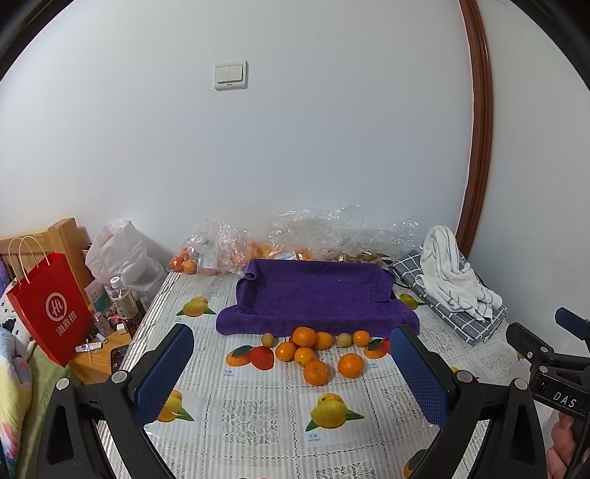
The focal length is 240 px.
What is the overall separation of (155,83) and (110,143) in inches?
9.37

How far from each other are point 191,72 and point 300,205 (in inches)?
20.22

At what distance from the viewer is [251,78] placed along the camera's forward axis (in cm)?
52.1

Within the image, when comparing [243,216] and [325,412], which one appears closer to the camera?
[325,412]

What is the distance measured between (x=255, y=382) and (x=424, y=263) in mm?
521

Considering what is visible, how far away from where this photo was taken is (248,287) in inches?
19.47

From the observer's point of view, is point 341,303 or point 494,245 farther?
point 494,245

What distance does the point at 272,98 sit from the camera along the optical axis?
1.800 ft

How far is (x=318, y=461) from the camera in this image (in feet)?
0.654

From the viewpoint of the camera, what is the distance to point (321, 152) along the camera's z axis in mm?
617

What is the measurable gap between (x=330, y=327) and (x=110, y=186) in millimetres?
787

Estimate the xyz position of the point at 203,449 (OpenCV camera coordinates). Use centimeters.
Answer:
(-12.2, 27.4, 20.0)

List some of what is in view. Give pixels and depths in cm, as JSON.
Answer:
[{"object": "plastic bags", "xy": [218, 247], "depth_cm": 57.7}]

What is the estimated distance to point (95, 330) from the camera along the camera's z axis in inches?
19.89

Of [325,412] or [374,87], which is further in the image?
[374,87]

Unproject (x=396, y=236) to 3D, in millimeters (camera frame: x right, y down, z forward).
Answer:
(267, -12, 586)

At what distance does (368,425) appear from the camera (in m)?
0.247

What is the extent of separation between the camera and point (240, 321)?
40.5 cm
